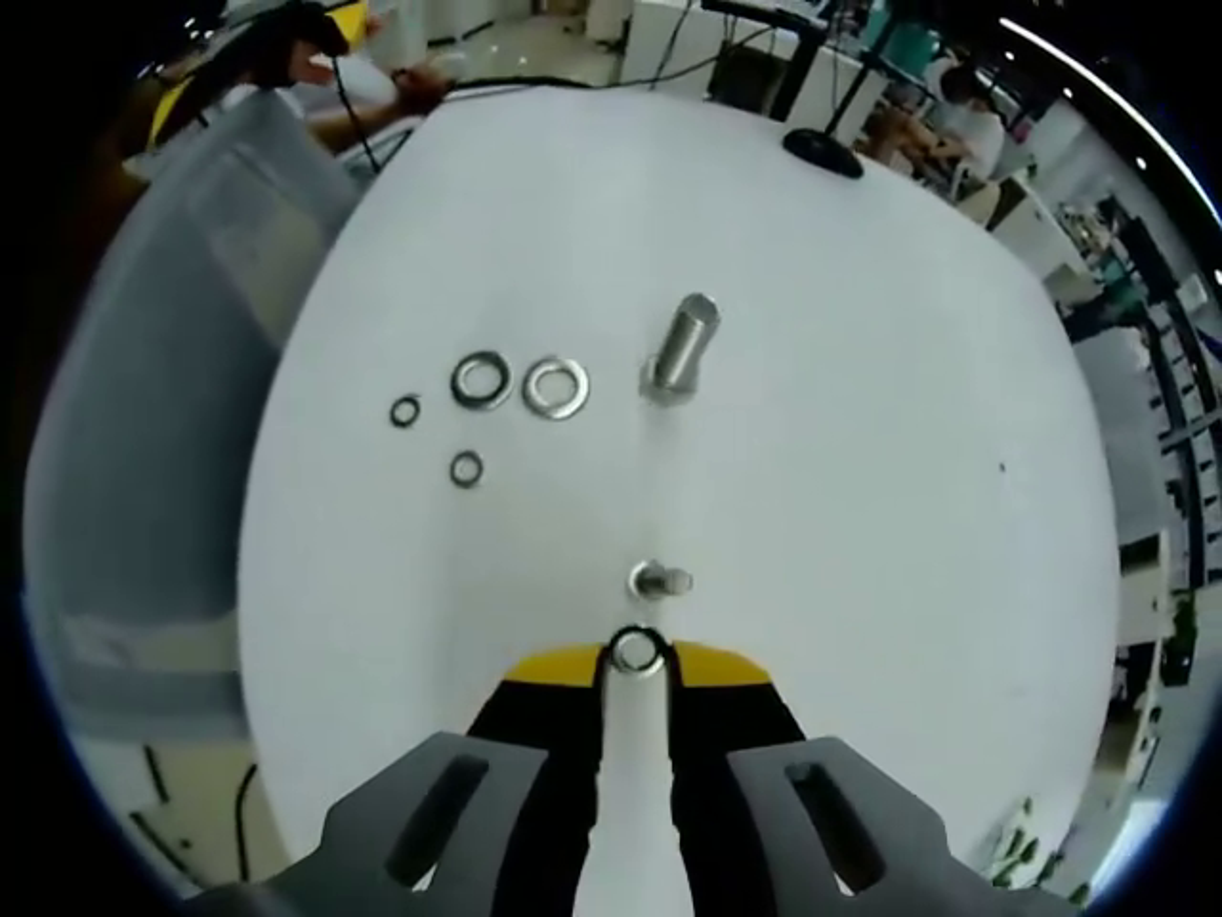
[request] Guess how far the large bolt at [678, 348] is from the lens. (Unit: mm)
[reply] 174 millimeters
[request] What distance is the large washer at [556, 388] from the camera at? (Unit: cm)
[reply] 20.8 centimeters
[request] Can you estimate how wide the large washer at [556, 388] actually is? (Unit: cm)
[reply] 3.5 centimeters
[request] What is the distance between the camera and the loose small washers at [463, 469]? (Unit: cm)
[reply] 19.0 centimeters
